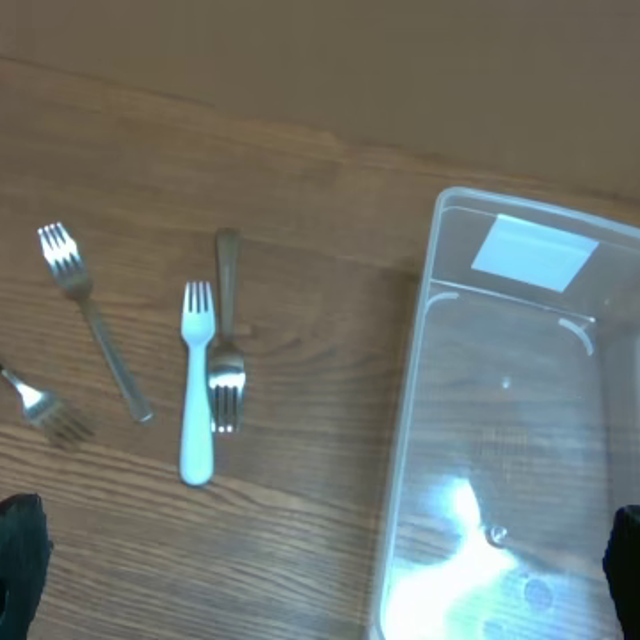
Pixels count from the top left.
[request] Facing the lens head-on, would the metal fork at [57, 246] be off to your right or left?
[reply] right
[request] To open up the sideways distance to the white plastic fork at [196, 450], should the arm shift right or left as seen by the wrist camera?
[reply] right
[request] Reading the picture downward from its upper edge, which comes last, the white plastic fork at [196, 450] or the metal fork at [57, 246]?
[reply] the white plastic fork
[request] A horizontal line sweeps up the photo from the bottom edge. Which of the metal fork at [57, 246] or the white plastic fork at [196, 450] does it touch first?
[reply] the white plastic fork
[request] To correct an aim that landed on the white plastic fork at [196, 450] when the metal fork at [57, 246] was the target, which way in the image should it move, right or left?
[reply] left
